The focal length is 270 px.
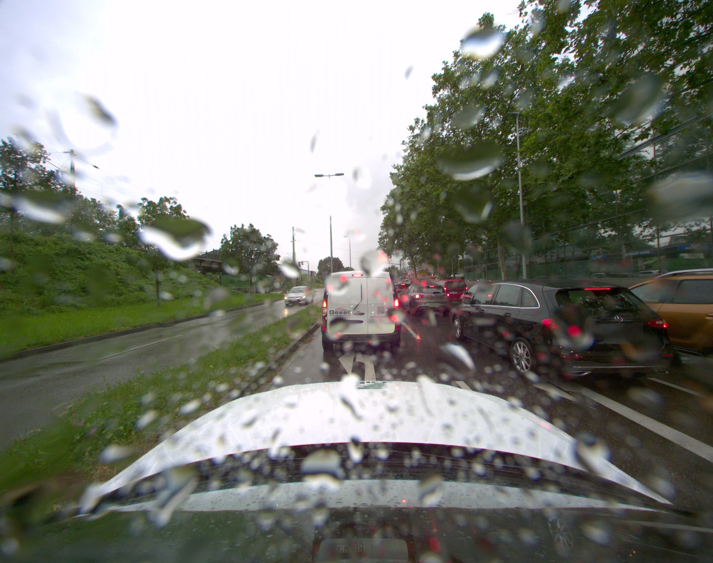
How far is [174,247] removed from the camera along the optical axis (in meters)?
16.9

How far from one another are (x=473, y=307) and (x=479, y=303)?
0.19 metres

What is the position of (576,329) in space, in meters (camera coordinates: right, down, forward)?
(2.91, 0.66, 3.62)

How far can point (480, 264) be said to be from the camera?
140ft

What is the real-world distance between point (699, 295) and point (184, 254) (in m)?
24.9

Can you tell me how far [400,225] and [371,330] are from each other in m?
27.6

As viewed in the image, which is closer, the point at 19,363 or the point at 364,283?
the point at 364,283

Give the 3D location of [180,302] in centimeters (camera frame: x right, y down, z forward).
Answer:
(-1468, 180, 2163)

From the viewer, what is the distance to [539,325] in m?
3.81

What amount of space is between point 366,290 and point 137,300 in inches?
839

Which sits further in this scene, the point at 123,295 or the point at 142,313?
the point at 123,295

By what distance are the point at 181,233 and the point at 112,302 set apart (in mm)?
6031

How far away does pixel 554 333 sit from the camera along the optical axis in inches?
144

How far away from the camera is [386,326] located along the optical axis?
5596 mm

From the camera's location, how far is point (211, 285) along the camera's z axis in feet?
110

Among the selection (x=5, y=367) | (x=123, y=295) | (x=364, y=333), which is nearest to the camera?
(x=364, y=333)

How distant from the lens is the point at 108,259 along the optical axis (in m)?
22.8

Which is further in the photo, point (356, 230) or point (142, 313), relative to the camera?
point (142, 313)

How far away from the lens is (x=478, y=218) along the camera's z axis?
17.4 m

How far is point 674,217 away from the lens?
21.9 m

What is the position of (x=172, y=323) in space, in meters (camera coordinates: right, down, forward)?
(-9.40, 2.13, 13.27)

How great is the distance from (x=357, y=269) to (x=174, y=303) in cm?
1990

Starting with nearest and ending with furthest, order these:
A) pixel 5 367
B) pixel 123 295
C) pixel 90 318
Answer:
pixel 5 367
pixel 90 318
pixel 123 295
